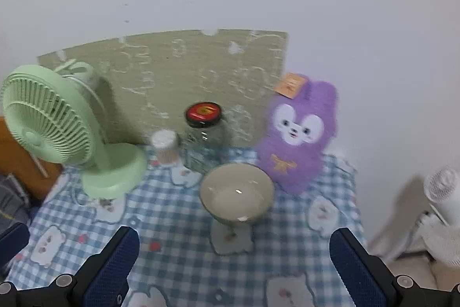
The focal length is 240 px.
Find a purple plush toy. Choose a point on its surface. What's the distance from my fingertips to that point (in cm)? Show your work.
Where the fingertips would meet: at (235, 228), depth ≈ 12.9 cm
Purple plush toy: at (302, 124), depth ≈ 40.8 cm
Ahead = object depth − fingertip depth = 40.8 − 12.9 = 27.9 cm
Right of the fingertips ≈ 11.8 cm
Down from the fingertips ≈ -10.3 cm
Total distance = √(ahead² + right² + down²) = √(27.9² + 11.8² + (-10.3)²) = 32.0 cm
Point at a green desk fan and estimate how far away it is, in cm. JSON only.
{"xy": [46, 105], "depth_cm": 25.7}
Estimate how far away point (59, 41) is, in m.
0.394
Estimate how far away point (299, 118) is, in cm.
40.9
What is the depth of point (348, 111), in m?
0.473
